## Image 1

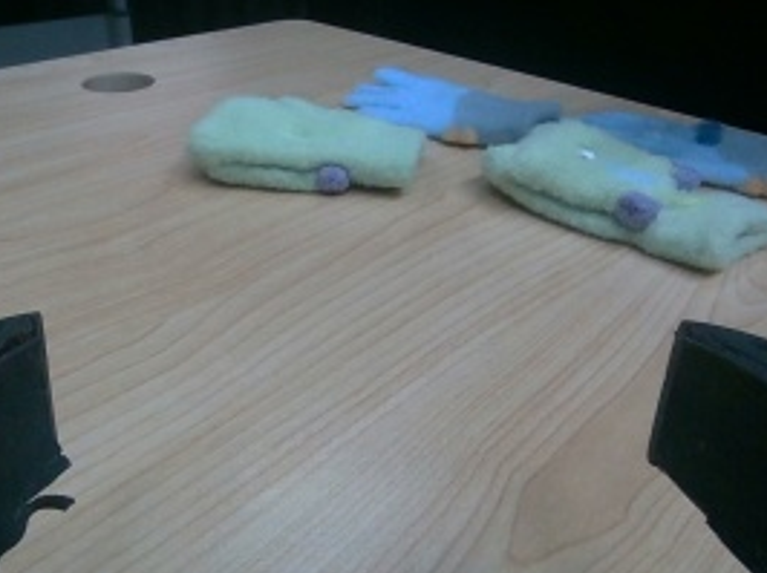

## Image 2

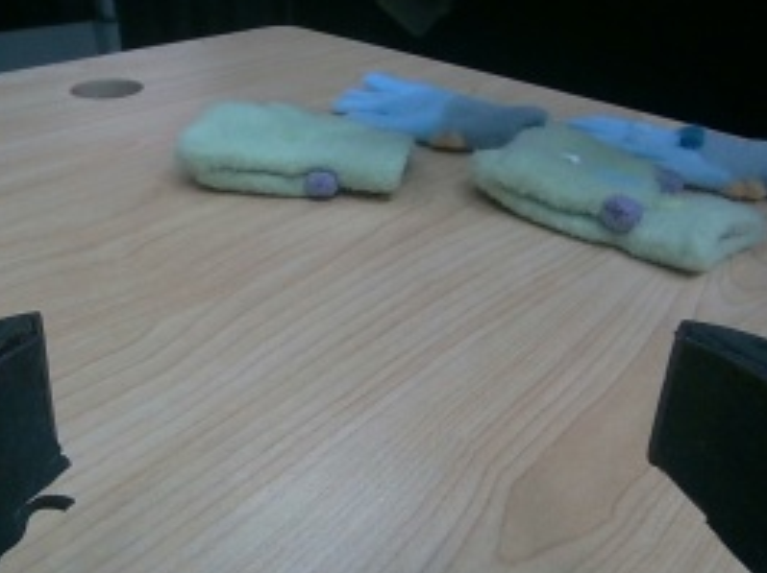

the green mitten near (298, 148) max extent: 108 mm.
